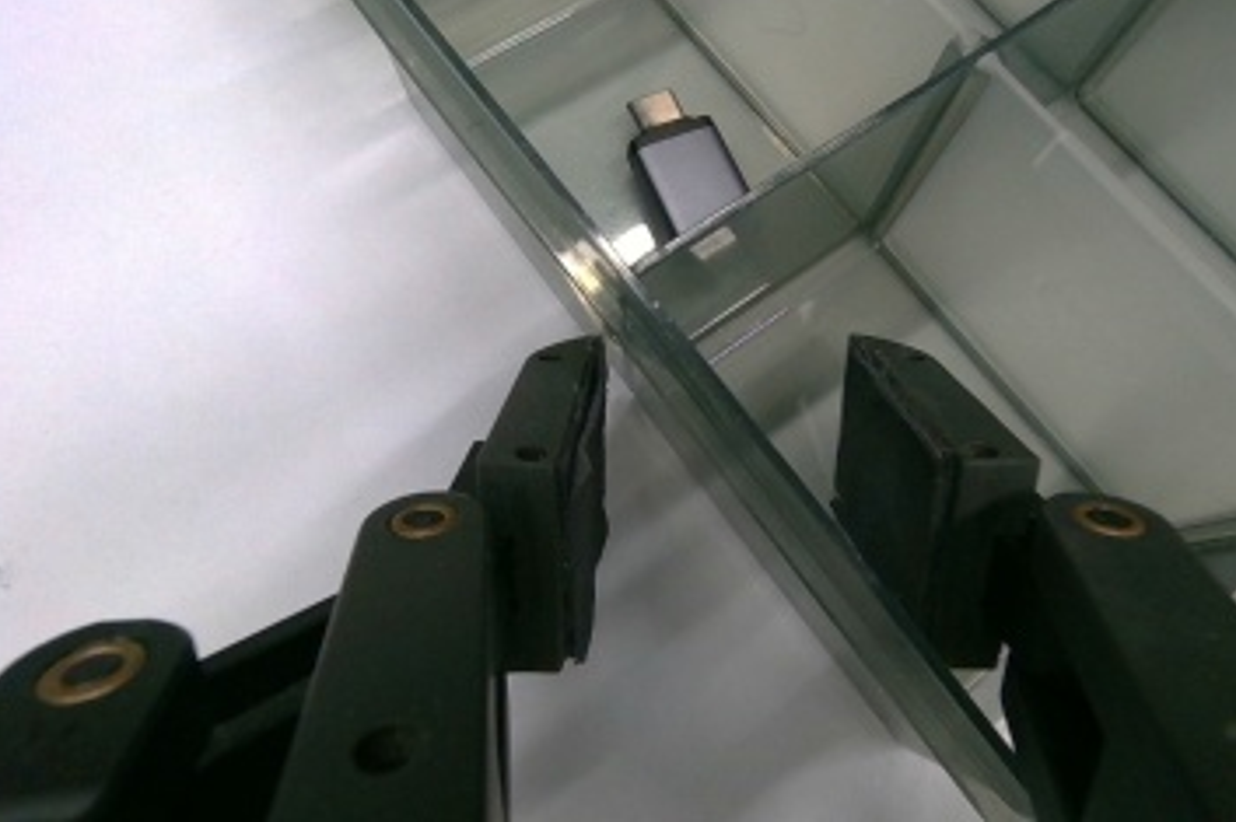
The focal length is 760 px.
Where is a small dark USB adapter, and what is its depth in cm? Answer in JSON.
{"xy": [688, 176], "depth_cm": 11.4}
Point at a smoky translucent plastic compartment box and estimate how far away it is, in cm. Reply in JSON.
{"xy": [1087, 183], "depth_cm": 8.1}
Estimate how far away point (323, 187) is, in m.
0.12
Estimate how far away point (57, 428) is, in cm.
10.6
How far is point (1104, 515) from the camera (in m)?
0.06
